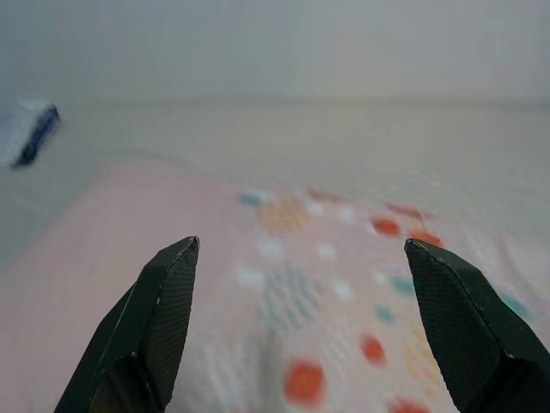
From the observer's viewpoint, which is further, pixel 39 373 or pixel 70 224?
pixel 70 224

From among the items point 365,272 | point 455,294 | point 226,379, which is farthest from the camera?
point 365,272

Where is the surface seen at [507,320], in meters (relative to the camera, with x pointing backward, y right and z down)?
(-0.072, 0.047, 0.024)

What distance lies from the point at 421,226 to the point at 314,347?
0.19m

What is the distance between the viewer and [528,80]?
0.82 metres

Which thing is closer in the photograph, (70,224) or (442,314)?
(442,314)

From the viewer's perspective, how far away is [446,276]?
0.285 ft

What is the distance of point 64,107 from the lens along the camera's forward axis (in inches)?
32.37

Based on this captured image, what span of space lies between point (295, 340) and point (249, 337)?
0.116ft

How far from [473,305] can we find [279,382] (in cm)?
21.3

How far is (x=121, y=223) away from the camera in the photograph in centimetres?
35.6

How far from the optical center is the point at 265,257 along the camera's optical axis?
31.9 centimetres

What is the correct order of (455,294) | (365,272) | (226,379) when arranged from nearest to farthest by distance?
(455,294) → (226,379) → (365,272)

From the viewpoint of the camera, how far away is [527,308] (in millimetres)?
326

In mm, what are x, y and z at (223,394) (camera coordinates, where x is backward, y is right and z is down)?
(-252, -38, 137)

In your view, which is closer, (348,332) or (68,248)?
(348,332)

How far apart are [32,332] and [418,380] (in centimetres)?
30.8

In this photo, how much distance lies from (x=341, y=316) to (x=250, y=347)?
0.251ft

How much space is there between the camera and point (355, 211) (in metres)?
0.38

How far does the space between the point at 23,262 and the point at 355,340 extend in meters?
0.33

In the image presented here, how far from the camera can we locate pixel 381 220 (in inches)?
14.83

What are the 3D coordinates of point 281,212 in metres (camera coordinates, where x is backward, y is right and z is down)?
(-0.363, 0.006, 0.010)

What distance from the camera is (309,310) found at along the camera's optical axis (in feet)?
0.94
